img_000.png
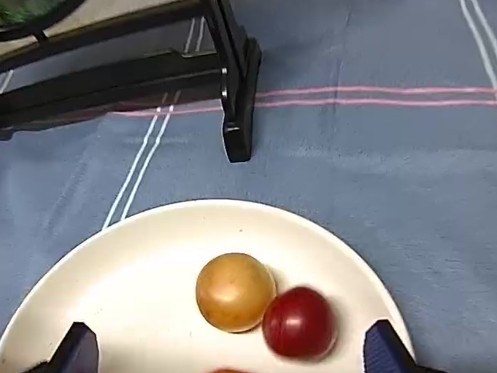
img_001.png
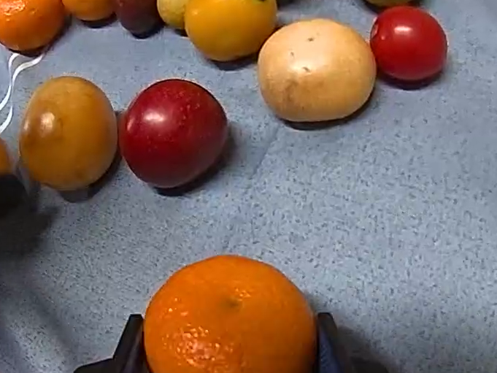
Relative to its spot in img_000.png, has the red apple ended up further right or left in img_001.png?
left

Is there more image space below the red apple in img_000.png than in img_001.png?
no

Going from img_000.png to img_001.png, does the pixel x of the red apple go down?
yes

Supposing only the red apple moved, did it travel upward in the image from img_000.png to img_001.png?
yes

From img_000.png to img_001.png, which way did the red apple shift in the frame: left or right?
left

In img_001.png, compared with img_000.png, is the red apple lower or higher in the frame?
higher

